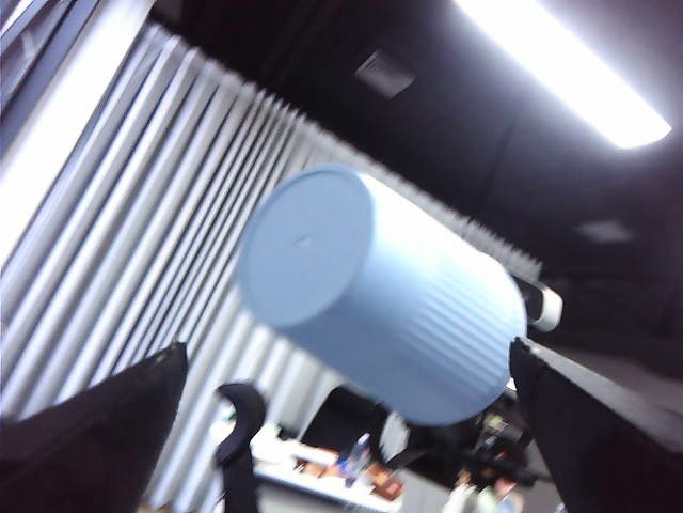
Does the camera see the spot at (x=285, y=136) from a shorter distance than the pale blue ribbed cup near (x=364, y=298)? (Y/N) N
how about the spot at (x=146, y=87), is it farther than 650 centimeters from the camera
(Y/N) N
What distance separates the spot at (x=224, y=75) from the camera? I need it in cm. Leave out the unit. 290
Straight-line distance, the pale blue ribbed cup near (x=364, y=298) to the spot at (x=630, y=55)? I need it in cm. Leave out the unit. 238
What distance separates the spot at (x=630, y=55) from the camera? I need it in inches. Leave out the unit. 80
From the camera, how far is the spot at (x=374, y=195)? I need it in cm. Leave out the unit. 15
